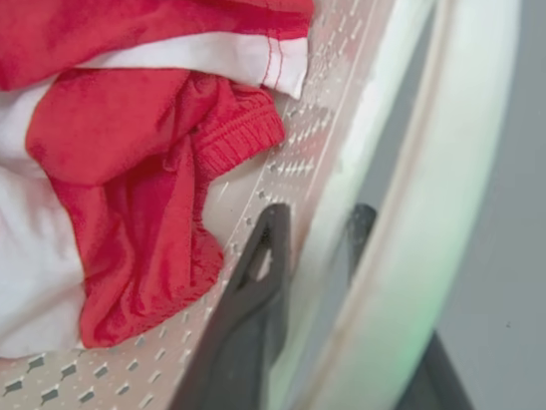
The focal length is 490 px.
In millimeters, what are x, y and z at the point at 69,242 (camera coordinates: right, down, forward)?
(-76, 14, 188)

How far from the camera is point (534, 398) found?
43.1cm

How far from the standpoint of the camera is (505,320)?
0.429 m

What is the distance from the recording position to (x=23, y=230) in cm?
17.8

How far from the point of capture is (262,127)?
203 millimetres

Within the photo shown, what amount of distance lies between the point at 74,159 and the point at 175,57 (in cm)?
5.5

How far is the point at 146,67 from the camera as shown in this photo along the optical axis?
19.4 centimetres

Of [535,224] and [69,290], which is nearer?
[69,290]

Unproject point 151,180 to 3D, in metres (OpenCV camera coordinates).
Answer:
(-0.051, -0.011, 0.208)

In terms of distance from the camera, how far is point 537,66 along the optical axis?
0.460 meters

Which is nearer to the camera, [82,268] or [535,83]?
[82,268]

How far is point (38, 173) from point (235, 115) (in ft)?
0.258

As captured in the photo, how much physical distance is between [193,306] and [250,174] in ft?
0.202

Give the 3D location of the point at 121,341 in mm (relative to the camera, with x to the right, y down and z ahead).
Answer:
(-60, 54, 200)

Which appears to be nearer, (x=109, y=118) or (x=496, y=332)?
(x=109, y=118)

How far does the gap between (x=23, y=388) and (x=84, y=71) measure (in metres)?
0.119

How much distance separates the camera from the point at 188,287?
0.656ft

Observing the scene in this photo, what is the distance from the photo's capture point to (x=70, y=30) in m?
0.184

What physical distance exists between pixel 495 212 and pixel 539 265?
66 mm

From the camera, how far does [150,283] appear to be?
0.652ft

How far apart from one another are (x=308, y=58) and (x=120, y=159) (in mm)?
88
